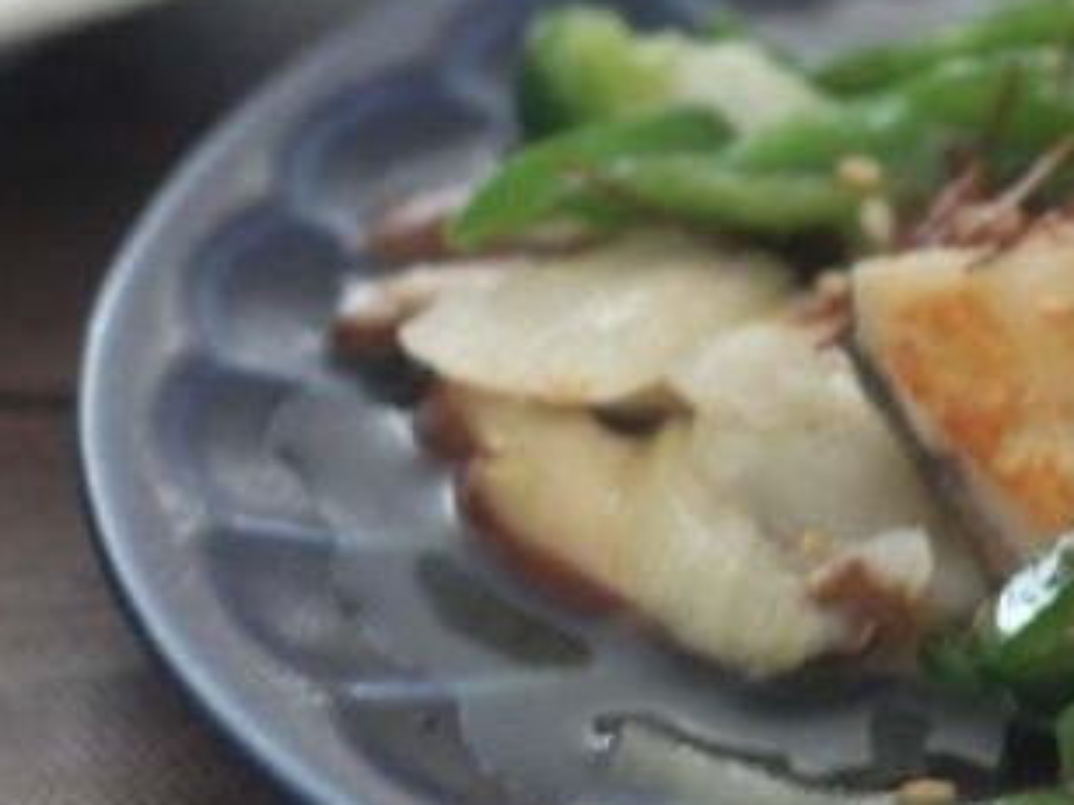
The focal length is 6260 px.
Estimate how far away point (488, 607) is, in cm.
46.0
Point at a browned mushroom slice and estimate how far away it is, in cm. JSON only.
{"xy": [722, 505], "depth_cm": 46.1}
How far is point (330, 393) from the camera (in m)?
0.487
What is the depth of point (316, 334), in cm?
49.5
